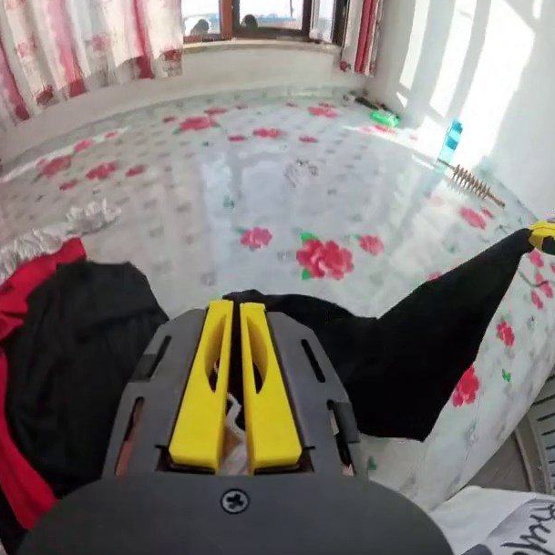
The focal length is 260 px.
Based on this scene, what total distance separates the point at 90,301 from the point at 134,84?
1.562 metres

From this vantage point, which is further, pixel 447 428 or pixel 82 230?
pixel 82 230

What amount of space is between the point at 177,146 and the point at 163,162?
16.1cm

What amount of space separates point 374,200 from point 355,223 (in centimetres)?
19.0

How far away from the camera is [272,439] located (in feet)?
0.202

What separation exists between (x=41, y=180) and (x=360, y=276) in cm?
155.4

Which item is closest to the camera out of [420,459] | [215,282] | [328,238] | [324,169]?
[420,459]

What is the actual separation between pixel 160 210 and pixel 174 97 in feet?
3.993

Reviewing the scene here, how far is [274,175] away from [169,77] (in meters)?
1.154

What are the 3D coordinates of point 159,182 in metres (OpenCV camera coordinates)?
(-0.441, -0.375, 0.887)

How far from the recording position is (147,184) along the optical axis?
878 mm

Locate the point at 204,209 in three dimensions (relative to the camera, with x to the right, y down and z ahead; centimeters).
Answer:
(-23.3, -22.7, 80.1)

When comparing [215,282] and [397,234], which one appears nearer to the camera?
[215,282]

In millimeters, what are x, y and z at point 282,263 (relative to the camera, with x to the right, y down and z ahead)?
(12, -37, 686)

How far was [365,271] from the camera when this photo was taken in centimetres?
70.3

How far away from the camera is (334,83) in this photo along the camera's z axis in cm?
174.2

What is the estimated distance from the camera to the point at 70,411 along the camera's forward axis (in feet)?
0.912

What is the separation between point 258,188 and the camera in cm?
89.5

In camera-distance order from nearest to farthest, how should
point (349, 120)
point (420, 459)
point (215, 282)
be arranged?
point (420, 459) → point (215, 282) → point (349, 120)

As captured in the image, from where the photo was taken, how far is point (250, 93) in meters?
1.585

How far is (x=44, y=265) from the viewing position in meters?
0.551

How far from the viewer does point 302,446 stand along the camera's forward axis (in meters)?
0.061

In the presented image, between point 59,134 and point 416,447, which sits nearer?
point 416,447
